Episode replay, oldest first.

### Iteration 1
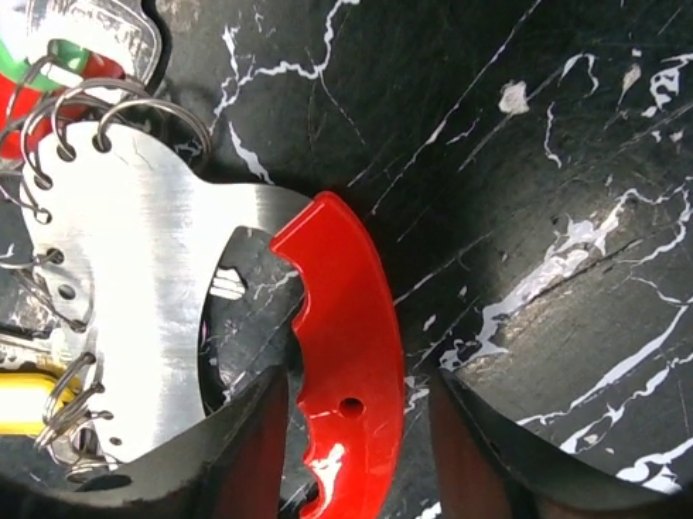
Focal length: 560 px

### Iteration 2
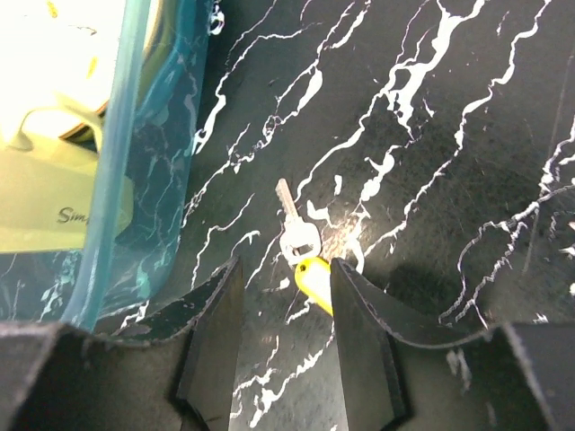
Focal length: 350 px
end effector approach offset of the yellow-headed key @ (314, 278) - 0.023m
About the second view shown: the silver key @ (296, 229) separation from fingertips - 0.068m
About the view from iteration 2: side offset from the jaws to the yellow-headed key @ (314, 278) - right: 0.016m
